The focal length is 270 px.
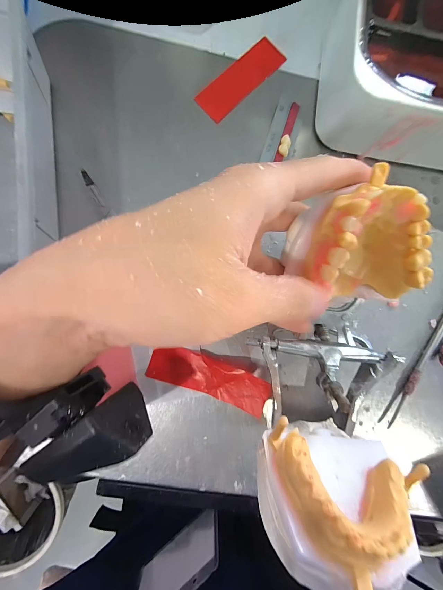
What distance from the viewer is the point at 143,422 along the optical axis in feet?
0.443

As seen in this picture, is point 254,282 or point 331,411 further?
point 331,411

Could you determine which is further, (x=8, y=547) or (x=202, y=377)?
(x=8, y=547)

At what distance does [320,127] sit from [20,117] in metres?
0.193

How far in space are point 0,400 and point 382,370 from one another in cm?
19.8

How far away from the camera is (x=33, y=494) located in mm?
810

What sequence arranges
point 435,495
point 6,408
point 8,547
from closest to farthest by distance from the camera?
point 6,408
point 435,495
point 8,547

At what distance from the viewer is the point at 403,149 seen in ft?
0.662

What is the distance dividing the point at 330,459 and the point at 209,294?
0.421ft

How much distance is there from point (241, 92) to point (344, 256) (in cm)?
16.9

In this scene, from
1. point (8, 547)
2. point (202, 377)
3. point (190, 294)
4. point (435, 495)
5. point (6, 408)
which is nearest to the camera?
point (190, 294)

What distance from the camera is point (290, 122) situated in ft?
0.676

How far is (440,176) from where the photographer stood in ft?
0.736

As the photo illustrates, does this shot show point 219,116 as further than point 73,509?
No

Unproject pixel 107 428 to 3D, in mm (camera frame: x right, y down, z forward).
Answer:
(-51, 60, 121)

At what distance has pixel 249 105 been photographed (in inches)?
8.27

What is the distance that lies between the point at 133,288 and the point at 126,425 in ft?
0.266

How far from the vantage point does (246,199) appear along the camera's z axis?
0.097 m

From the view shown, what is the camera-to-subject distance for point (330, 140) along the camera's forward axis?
206 mm

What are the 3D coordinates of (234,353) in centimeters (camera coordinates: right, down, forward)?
(1.0, 4.2, 19.3)

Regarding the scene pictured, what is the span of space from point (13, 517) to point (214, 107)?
1.071 m

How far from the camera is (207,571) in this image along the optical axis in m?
0.219

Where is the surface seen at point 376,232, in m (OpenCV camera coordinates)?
(0.079, -0.032, 0.137)
